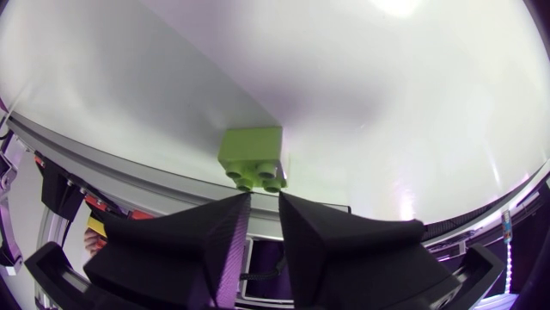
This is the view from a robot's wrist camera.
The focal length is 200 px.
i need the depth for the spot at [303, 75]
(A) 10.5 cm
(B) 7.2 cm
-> B
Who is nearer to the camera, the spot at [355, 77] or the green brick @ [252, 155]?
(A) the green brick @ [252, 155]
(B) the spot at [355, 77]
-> B
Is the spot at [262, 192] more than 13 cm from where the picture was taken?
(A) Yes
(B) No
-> A
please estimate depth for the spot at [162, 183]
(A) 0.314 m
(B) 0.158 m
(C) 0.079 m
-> B
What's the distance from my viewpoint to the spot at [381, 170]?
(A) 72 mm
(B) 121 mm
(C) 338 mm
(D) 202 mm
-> B
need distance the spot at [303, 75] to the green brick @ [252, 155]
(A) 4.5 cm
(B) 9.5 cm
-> A
